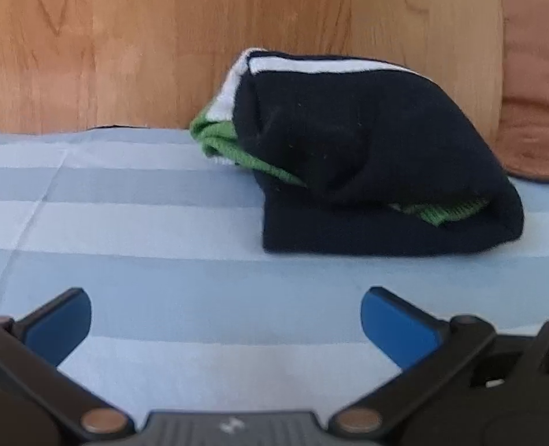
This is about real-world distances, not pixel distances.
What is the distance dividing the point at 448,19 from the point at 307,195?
11.79 inches

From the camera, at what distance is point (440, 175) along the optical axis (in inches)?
9.72

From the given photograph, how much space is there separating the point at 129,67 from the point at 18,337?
38.5cm

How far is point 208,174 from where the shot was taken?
1.136 ft

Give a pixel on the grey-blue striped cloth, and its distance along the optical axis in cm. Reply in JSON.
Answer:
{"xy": [47, 211], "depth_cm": 27.5}

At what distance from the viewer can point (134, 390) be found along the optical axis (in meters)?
0.168

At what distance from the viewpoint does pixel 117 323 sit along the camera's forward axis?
0.200m

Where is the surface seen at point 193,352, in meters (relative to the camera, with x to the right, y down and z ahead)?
(-0.036, 0.060, 0.191)

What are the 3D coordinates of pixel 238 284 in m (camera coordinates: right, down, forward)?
(-0.019, 0.033, 0.233)

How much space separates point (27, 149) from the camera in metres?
0.368

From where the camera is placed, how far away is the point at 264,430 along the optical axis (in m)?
0.060

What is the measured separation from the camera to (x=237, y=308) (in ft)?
0.712

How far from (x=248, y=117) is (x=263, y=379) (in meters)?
0.162

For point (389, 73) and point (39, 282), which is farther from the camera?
point (389, 73)

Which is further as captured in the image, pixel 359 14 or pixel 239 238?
pixel 359 14

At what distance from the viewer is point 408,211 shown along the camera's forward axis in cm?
26.4

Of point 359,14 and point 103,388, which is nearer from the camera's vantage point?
point 103,388

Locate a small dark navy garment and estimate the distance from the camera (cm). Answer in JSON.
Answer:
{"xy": [366, 164], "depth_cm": 25.1}

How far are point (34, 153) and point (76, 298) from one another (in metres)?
0.306
